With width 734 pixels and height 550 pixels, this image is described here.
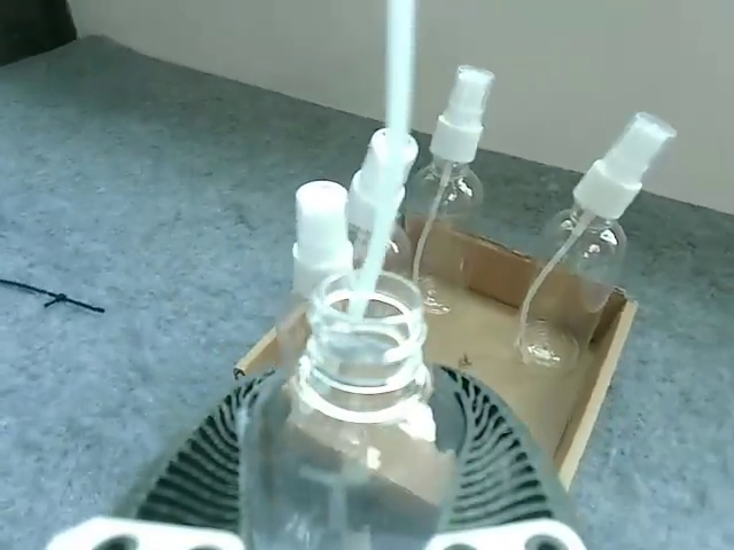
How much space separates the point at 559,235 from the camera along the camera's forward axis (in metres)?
0.246

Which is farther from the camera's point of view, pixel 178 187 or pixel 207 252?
pixel 178 187

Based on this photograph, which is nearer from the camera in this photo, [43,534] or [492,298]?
[43,534]

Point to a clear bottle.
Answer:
[357, 391]

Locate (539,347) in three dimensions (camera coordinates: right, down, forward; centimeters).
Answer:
(9.1, 4.1, 29.7)

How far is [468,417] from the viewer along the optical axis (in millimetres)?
97

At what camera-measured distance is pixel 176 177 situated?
430 mm

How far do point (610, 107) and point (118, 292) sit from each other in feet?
1.249

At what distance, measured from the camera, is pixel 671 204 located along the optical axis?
0.410 meters

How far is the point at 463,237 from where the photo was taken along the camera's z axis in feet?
0.944

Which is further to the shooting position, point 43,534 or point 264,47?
point 264,47

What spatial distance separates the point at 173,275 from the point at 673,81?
0.376 meters

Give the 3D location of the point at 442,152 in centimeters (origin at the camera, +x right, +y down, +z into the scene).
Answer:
(3.0, -5.9, 24.9)

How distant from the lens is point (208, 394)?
11.05 inches

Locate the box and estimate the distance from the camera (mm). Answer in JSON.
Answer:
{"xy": [596, 391], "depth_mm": 235}

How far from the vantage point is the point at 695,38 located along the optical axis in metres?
0.350

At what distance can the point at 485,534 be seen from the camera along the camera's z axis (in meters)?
0.072

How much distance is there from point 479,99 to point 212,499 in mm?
206

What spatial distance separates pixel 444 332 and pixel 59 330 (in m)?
0.232
